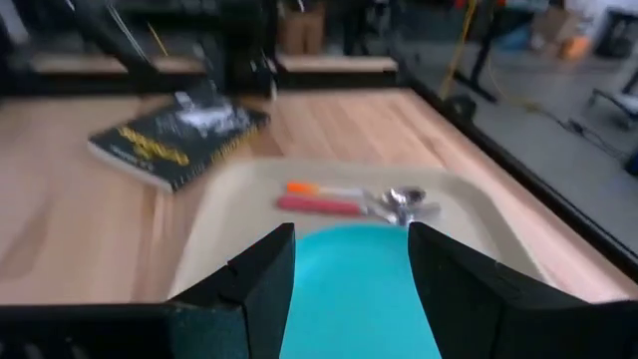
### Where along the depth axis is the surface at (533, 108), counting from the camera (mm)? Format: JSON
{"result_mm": 2993}

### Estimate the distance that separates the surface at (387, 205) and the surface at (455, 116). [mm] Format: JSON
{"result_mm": 307}

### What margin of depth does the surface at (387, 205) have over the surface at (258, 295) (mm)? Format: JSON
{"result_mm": 336}

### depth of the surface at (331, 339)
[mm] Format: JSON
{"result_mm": 258}

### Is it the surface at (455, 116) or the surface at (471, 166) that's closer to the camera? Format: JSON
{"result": "surface at (471, 166)"}

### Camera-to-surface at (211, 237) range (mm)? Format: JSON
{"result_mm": 331}

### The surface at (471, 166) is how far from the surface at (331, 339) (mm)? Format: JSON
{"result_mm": 360}

